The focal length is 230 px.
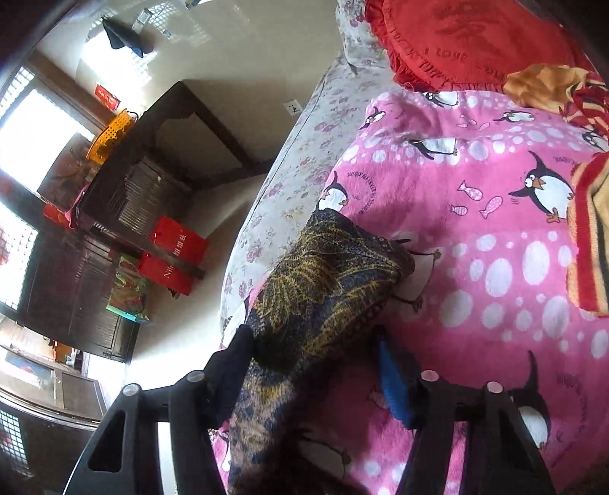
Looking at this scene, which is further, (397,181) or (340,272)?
(397,181)

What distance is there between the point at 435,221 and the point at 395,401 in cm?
12.6

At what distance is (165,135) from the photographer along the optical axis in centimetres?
122.6

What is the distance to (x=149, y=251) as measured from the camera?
91.2cm

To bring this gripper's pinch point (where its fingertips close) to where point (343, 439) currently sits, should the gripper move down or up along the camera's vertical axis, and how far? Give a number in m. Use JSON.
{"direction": "down", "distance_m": 0.047}

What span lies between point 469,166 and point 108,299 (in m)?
1.961

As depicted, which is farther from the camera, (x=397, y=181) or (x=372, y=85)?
(x=372, y=85)

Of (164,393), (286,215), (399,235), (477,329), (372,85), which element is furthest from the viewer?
(372,85)

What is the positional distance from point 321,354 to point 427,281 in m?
0.073

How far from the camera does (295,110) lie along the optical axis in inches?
37.47

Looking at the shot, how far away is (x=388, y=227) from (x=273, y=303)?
97mm

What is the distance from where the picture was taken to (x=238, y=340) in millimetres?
103

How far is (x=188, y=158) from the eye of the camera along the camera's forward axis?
144.8 centimetres

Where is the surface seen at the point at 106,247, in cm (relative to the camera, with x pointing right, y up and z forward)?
(-155.1, 18.2, 132.0)

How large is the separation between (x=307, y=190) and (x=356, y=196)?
0.302 ft

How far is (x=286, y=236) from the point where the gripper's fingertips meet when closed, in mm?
148

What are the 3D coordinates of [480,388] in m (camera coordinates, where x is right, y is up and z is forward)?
(0.078, -0.052, 0.073)

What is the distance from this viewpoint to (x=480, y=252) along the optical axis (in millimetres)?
111

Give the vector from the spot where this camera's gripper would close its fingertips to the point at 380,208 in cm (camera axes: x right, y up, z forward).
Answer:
(5.7, 8.5, 4.6)

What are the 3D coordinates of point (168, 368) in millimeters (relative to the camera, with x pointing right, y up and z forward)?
(-780, -550, 1081)

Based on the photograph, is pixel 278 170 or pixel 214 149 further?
pixel 214 149

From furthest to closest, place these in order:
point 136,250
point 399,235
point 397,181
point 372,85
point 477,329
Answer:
point 136,250 → point 372,85 → point 397,181 → point 399,235 → point 477,329

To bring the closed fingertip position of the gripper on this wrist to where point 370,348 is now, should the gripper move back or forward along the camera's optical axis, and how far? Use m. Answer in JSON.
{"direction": "back", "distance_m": 0.024}

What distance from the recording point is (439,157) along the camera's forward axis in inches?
6.41

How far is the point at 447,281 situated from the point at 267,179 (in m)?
0.308

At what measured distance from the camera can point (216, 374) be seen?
0.077 m

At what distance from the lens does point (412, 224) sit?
0.153 metres
